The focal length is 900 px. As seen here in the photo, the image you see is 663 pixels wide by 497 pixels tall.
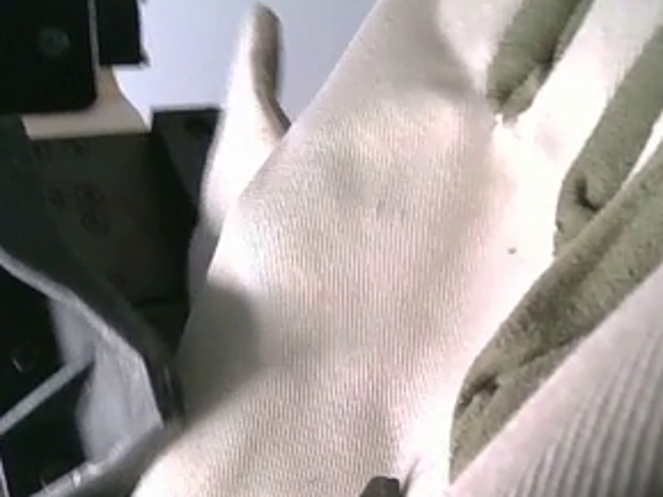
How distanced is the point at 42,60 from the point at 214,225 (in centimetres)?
7.7

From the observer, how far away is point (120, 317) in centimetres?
17.5

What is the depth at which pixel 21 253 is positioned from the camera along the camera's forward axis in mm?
200

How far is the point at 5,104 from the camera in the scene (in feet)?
0.868

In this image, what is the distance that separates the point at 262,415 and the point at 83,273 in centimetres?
4.9

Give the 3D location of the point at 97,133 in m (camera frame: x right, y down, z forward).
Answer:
(-0.062, -0.030, 0.256)

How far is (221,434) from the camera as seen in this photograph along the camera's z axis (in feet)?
0.565

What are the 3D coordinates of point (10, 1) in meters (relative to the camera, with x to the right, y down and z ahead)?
(-0.084, -0.064, 0.259)

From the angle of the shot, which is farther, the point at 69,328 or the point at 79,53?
the point at 79,53

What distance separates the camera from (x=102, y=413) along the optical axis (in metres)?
0.190

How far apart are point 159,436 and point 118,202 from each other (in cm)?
9.7

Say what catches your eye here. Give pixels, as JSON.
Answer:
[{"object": "glove", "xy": [609, 225]}]

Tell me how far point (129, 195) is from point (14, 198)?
0.039 m

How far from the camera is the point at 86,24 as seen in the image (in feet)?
0.884

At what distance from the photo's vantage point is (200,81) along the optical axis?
81.0 centimetres

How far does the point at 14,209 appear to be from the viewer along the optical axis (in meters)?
0.213
